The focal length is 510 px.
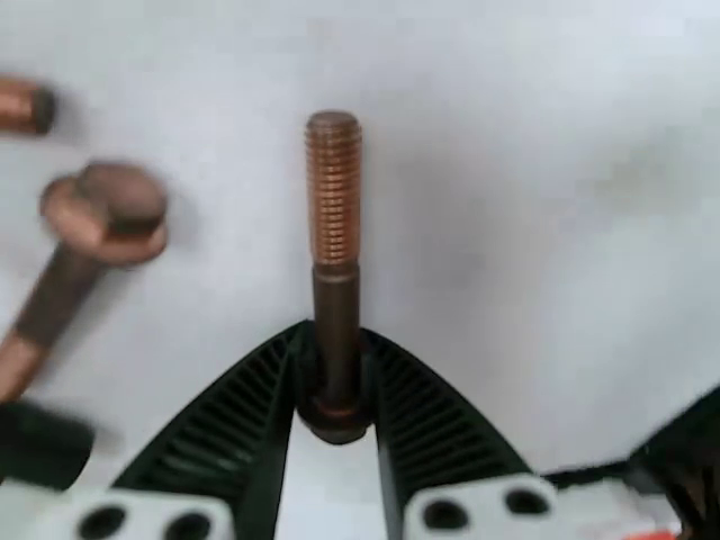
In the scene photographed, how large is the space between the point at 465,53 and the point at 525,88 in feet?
0.048

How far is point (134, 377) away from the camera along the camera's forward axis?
138 mm

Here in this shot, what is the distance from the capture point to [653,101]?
102 mm

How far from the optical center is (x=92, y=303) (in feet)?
0.395

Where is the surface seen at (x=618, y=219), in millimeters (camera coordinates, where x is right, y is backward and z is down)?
(61, -121, -12)

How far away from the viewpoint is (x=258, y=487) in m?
0.083

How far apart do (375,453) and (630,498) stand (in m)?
0.114

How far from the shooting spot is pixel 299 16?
86 mm

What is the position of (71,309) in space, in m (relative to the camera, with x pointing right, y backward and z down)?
(-0.059, -0.104, 0.008)

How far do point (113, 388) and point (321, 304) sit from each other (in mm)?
70

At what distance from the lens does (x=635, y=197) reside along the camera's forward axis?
11.8 centimetres

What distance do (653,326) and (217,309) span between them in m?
0.123

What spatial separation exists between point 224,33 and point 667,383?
0.549 ft

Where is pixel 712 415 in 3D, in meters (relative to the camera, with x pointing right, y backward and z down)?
(0.126, -0.182, 0.052)

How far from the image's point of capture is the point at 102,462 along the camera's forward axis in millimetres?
162

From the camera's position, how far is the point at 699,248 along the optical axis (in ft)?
0.426

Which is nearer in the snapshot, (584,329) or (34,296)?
(34,296)

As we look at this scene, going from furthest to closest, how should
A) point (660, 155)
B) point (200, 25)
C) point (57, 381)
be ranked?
1. point (57, 381)
2. point (660, 155)
3. point (200, 25)

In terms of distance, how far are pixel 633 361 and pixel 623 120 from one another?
8.6cm

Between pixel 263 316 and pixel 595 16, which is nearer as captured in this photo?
pixel 595 16

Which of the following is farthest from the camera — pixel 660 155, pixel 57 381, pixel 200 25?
pixel 57 381

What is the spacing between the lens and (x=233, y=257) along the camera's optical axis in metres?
0.116
